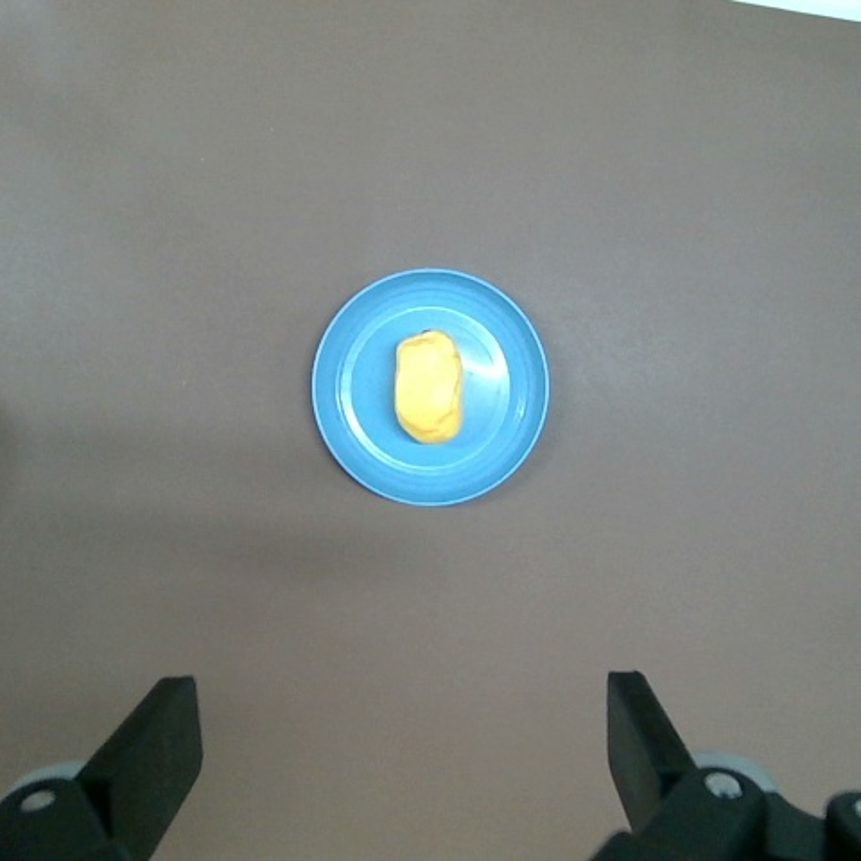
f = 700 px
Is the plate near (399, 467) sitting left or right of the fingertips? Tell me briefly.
From what I can see, left.
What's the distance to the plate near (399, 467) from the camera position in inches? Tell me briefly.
Close to 23.5 in.
